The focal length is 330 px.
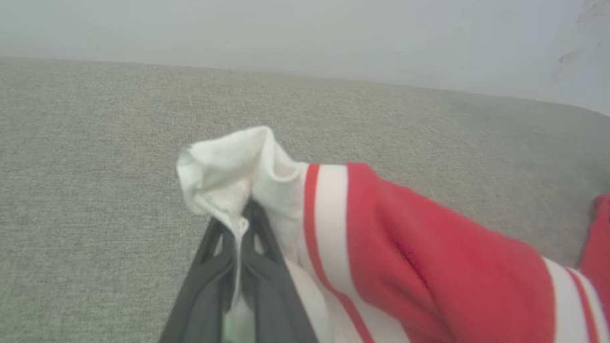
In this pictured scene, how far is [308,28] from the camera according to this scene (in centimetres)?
51.0

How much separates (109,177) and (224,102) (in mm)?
125

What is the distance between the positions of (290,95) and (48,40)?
0.370 meters

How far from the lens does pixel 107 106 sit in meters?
0.234

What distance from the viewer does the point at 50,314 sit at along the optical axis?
117mm

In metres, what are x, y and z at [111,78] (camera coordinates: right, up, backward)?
(-0.173, 0.084, -0.272)

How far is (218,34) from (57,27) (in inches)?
8.71

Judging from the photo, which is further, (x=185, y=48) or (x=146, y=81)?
(x=185, y=48)

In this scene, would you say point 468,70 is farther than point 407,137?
Yes

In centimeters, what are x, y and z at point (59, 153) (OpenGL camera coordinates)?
(-15.3, 1.2, -18.3)

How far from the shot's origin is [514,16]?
1.965ft

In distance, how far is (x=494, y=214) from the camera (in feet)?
0.801

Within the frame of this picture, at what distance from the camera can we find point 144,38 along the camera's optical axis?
44.6 centimetres

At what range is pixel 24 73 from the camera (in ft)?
0.824

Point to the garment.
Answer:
[429,278]

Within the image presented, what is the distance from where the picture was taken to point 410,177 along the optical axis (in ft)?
0.830

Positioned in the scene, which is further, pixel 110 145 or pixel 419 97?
pixel 419 97

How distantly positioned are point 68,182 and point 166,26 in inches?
13.94
